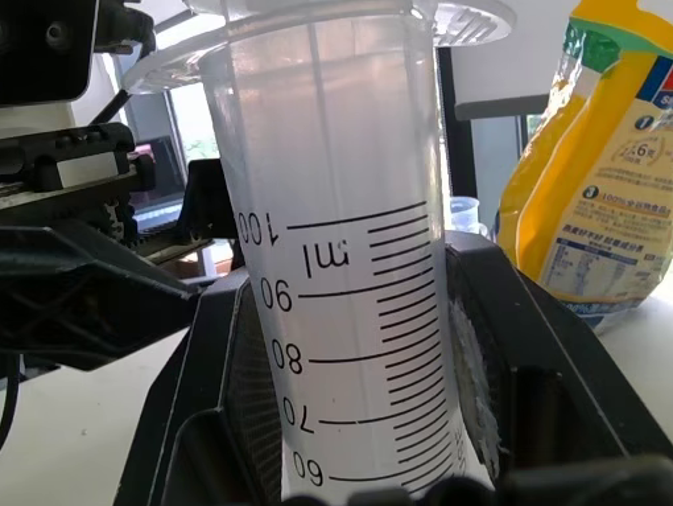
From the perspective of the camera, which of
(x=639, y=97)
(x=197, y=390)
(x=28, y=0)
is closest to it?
(x=197, y=390)

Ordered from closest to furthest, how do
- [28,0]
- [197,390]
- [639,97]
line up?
[197,390]
[28,0]
[639,97]

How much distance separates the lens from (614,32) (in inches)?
12.87

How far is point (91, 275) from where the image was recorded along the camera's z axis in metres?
0.089

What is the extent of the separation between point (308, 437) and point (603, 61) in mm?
329

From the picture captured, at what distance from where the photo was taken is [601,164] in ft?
1.119

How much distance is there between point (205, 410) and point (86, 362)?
0.181 feet

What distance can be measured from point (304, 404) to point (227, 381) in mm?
21

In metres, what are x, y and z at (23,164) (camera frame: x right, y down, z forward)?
(-0.079, -0.022, 0.126)

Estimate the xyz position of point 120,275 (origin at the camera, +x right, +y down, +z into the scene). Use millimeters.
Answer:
(-38, 4, 88)

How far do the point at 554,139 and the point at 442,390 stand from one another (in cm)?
31.0

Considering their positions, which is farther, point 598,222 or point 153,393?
point 598,222

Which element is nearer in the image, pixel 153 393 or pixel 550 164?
pixel 153 393

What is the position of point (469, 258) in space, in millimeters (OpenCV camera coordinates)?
(20, 1, 83)

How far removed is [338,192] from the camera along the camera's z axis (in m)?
0.073

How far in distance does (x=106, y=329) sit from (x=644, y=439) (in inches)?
3.43

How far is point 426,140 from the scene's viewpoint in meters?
0.080

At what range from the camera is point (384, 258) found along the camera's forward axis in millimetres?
76

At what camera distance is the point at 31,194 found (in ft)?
0.408

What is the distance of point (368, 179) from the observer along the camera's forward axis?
0.074 m

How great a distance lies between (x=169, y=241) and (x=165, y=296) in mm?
82

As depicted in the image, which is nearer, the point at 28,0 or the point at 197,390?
the point at 197,390

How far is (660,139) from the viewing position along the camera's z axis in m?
0.333
